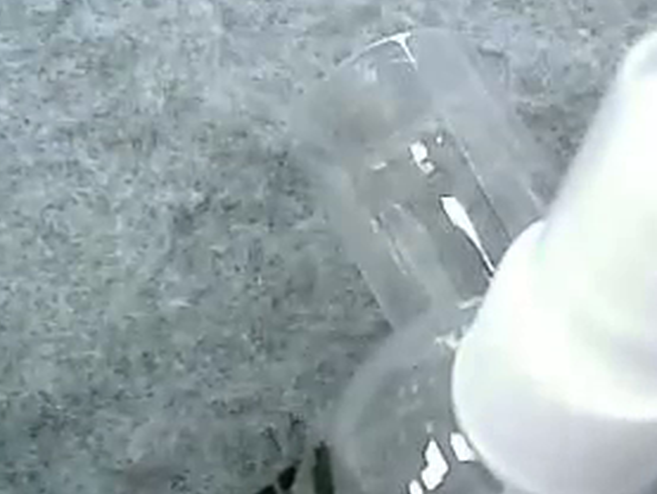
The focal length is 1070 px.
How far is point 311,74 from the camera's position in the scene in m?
0.252

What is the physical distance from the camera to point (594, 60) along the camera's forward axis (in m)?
0.259

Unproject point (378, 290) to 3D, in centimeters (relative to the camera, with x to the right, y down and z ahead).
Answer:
(1.0, 0.9, 22.3)

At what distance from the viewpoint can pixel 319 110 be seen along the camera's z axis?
0.247 meters

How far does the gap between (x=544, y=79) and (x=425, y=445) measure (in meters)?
0.150

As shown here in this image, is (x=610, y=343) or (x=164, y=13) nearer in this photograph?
(x=610, y=343)

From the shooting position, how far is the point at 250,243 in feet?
0.749

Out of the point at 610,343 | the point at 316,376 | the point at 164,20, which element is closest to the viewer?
the point at 610,343

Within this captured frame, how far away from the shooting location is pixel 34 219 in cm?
23.0

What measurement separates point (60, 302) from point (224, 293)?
31 mm

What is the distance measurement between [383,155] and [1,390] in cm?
9.1

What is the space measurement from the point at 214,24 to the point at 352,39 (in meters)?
0.031

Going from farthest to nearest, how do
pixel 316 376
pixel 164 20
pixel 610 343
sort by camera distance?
pixel 164 20 → pixel 316 376 → pixel 610 343

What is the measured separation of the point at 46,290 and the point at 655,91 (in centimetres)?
15.9

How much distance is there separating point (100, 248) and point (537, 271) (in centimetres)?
14.1

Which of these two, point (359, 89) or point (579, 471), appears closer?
point (579, 471)

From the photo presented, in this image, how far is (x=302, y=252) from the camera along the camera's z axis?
0.747 feet

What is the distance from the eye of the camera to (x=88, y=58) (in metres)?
0.251

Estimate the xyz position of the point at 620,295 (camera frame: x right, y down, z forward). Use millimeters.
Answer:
(26, 4, 93)

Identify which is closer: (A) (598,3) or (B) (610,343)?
(B) (610,343)

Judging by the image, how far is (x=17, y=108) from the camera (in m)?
0.244

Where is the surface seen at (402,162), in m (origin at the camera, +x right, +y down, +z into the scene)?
(0.016, -0.019, 0.240)

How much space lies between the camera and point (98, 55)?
0.826 ft
